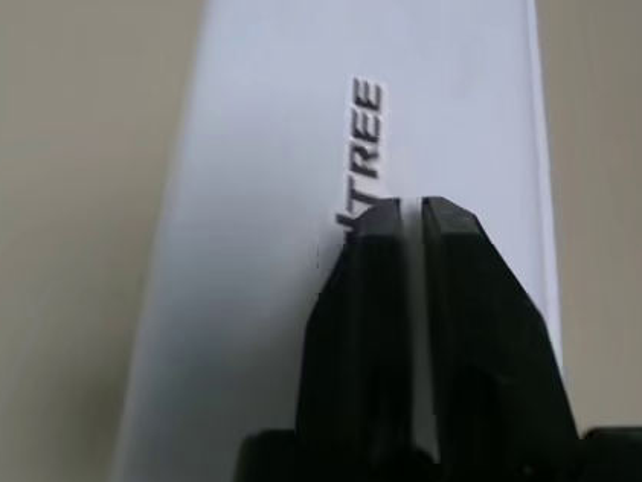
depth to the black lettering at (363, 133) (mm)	133
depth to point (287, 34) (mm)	143
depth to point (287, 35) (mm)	143
